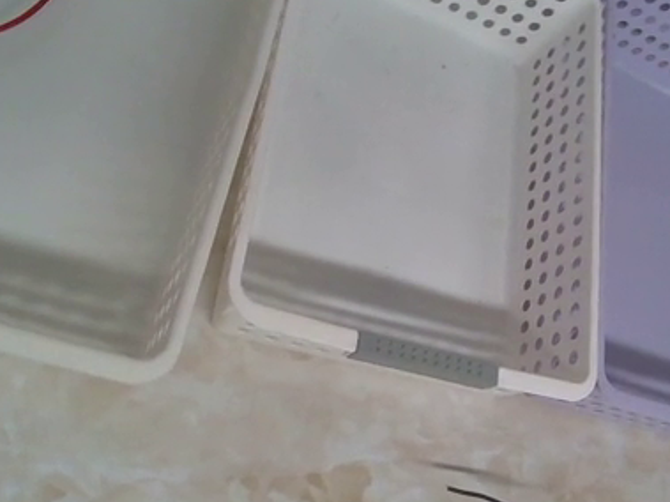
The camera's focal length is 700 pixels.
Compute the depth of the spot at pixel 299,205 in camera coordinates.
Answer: 43.0 cm
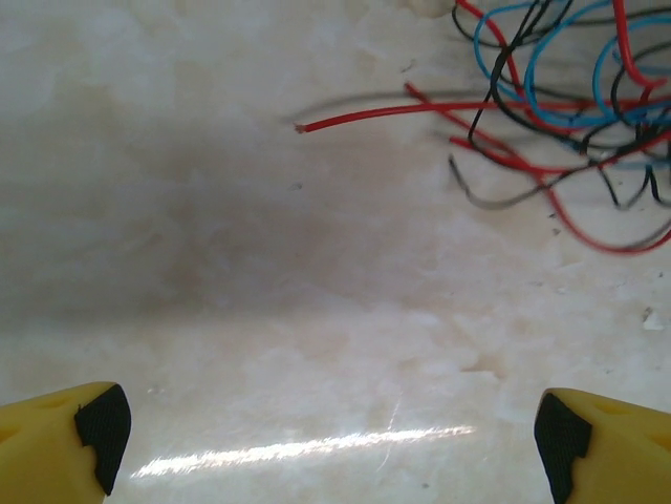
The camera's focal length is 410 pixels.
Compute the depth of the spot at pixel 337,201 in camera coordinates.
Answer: 19.3 cm
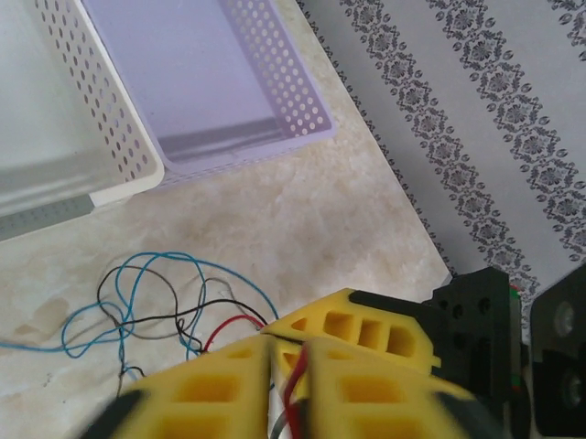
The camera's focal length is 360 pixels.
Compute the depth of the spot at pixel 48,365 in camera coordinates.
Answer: 27.5 cm
